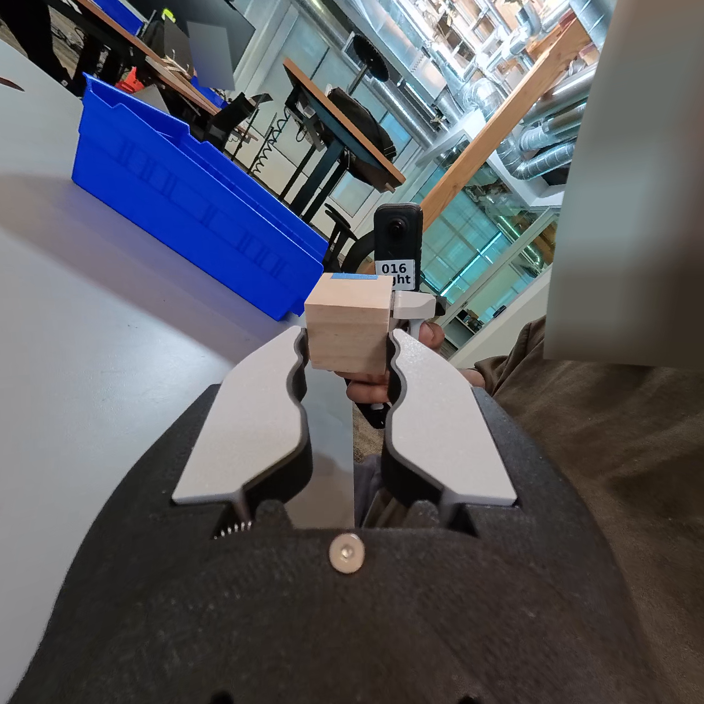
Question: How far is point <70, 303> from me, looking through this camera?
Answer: Depth: 20.7 cm.

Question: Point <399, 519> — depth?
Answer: Point <399, 519> sits about 29.8 cm away.

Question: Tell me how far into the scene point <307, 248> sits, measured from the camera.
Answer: Estimated at 54.3 cm.

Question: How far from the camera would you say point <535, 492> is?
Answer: It's 6.4 cm away.

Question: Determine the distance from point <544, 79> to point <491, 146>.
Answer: My estimate is 53.5 cm.

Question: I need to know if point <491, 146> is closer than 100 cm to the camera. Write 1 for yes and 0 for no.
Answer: 0

